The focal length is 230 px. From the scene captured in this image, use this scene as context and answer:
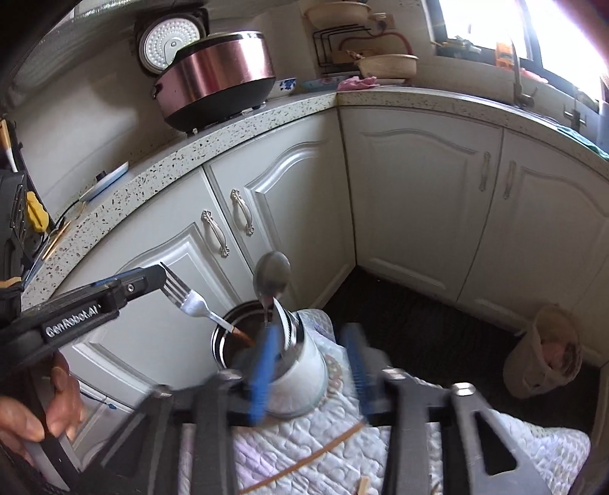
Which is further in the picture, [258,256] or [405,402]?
[258,256]

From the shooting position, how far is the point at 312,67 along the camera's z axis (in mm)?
745

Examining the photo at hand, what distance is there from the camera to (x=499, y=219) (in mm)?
466

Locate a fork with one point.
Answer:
(186, 296)

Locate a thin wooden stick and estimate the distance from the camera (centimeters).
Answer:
(329, 447), 21.0 centimeters

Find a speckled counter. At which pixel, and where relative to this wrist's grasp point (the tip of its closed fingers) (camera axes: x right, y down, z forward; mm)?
[243,129], offset (-113, -287, 224)

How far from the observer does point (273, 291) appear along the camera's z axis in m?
0.217

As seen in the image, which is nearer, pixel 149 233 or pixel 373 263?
pixel 149 233

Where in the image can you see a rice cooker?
[217,76]

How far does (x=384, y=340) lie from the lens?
798 millimetres

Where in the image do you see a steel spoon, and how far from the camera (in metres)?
(271, 275), 0.217 metres

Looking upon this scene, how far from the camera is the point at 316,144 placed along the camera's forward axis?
1.801 feet

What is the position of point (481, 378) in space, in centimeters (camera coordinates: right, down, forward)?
(61.3, 38.0, 58.7)

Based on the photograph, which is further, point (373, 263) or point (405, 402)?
point (373, 263)

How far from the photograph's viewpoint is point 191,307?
19.0cm

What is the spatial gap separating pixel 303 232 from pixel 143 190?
44.1 cm

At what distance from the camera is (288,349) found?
0.182m

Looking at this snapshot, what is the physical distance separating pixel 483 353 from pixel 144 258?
1.027 m

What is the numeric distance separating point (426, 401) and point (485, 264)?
0.742m

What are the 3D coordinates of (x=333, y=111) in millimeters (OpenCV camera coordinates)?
(76, -442, 545)

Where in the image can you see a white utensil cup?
[301,374]

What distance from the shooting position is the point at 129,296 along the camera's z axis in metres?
0.125

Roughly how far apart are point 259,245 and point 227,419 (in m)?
0.480
